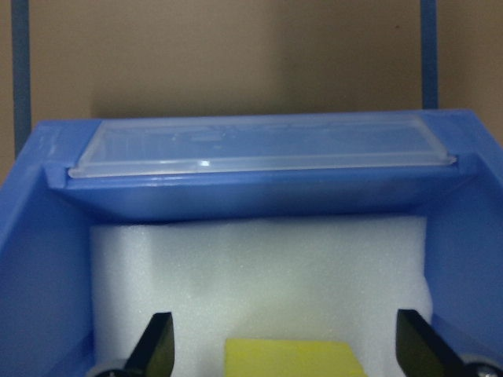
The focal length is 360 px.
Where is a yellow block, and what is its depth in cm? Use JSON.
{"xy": [250, 357], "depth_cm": 17.4}
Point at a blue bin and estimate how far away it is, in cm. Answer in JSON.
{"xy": [432, 164], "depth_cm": 15.4}
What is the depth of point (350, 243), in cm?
18.7
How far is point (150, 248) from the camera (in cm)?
18.2
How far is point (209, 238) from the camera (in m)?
0.184
